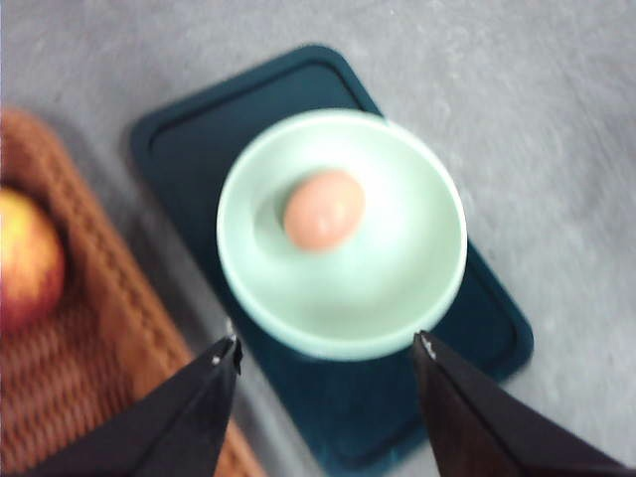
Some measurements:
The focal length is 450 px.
Relative to the photo, should the tan egg be pushed down or up so it arrives at the brown wicker basket near (78, 367)?
down
in this photo, which way does the red apple have to slide to end up at the tan egg: right or left?
right
In image coordinates, must the brown wicker basket near (78, 367) move up or down to reach the red apple?
up
which way does the brown wicker basket near (78, 367) need to move to get to the tan egg? left or right?
right
